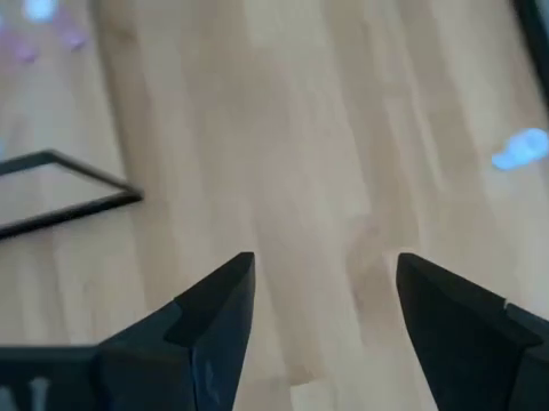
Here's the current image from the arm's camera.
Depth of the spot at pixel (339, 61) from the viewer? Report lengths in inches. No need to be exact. Roughly 18 in.
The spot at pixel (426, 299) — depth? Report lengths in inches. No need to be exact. Approximately 3 in.
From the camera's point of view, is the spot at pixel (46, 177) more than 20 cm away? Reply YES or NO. YES
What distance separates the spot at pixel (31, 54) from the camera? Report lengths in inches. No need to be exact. 17 in from the camera.
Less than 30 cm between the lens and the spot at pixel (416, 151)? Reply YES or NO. NO
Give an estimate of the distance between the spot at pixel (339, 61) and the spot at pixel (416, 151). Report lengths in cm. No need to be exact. Around 15 cm, point to point.
